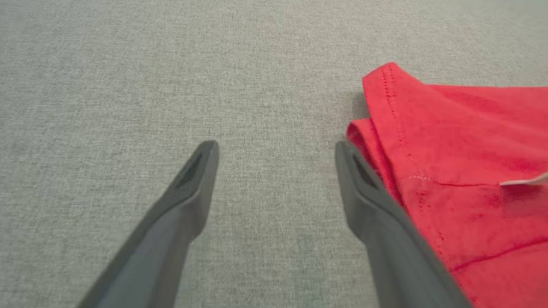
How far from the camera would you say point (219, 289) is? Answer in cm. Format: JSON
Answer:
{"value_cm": 12.4}
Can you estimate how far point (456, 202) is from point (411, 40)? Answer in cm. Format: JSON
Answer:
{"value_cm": 17.4}
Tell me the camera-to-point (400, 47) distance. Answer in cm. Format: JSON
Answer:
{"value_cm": 23.8}
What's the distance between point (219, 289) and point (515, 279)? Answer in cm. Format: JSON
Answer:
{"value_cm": 11.9}
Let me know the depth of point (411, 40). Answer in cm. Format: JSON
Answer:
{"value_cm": 24.8}
